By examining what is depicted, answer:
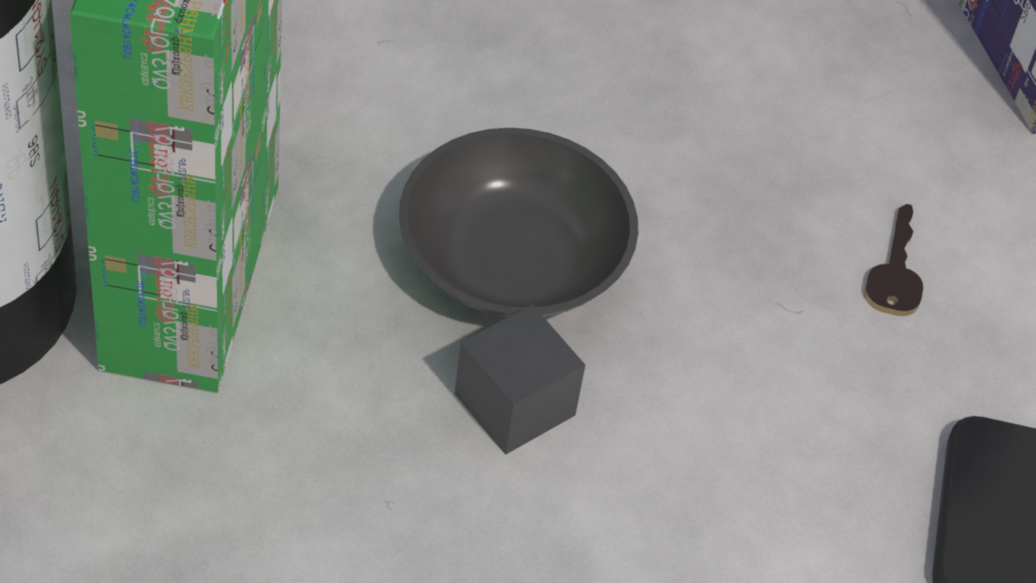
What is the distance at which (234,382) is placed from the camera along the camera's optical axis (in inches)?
31.08

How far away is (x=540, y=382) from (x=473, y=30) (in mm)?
185

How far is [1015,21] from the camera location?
2.909 ft

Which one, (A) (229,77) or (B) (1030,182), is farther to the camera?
(B) (1030,182)

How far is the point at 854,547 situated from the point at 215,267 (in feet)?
0.740

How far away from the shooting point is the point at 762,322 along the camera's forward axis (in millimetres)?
825

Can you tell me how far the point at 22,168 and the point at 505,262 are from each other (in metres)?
0.185

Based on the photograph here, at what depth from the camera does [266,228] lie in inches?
32.68

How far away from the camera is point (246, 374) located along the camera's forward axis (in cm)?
79.2

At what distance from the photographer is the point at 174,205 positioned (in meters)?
0.711

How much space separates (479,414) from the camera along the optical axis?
2.576ft

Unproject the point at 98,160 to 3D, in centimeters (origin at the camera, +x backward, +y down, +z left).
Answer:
(-70.1, -3.8, 12.4)

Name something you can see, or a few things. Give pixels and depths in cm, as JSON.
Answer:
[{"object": "box", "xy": [175, 174], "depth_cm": 70.0}, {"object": "bowl", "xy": [518, 221], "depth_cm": 83.7}]

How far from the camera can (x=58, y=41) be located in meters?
0.874

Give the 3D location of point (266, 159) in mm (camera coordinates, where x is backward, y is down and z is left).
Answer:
(-799, -44, 84)

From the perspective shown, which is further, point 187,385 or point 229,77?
point 187,385

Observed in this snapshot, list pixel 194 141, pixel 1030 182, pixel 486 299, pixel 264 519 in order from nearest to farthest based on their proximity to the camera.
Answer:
1. pixel 194 141
2. pixel 264 519
3. pixel 486 299
4. pixel 1030 182

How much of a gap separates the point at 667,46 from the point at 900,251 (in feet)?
0.408
